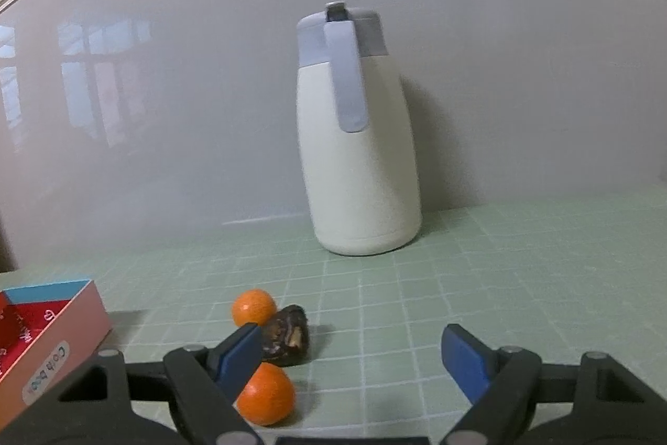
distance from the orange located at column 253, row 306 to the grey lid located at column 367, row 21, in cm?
29.7
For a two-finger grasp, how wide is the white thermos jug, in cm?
12.1
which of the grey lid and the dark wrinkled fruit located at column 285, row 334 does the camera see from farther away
grey lid
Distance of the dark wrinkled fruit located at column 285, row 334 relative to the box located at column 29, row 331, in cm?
35.5
